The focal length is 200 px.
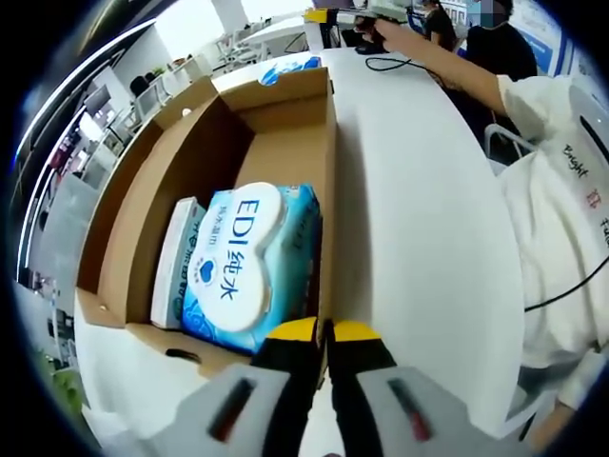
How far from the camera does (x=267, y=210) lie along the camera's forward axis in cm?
13.6

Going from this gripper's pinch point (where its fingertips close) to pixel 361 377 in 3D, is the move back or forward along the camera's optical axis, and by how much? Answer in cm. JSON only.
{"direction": "back", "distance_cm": 6.9}

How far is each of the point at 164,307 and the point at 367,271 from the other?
0.178 m

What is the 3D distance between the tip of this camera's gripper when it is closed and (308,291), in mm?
28

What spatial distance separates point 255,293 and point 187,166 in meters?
0.156

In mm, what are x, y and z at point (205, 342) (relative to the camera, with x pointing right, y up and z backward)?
(-85, -82, -115)

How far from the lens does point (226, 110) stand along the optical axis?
21.9 cm

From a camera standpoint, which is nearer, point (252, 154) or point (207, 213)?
point (207, 213)

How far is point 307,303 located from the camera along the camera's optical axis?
5.88 inches

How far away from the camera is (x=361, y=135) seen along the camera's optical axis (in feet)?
0.798

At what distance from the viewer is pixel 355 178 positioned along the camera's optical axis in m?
0.216

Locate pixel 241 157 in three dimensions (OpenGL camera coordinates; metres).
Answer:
(-0.111, 0.105, -0.258)

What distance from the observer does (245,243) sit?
0.128 metres

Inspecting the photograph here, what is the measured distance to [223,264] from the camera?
0.125 m

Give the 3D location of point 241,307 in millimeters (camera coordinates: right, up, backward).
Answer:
(-48, -46, -111)

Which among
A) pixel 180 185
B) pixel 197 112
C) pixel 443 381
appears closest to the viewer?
pixel 443 381

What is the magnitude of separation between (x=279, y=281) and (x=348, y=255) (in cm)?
7.9

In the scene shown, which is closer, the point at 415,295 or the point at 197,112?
the point at 415,295

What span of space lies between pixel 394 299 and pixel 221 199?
0.170 m

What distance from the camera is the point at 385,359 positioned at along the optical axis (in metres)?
0.063

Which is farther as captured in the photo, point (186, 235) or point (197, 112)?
point (197, 112)

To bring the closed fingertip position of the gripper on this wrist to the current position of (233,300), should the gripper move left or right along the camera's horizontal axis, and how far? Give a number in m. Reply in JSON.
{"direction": "left", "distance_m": 0.051}

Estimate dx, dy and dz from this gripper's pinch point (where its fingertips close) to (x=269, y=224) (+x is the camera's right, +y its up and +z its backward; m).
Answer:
(-0.030, 0.055, -0.006)

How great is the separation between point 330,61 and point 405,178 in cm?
44.0

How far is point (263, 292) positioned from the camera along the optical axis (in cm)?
11.3

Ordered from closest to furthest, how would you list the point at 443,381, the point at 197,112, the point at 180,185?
the point at 443,381 → the point at 180,185 → the point at 197,112

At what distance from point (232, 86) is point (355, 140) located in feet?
1.524
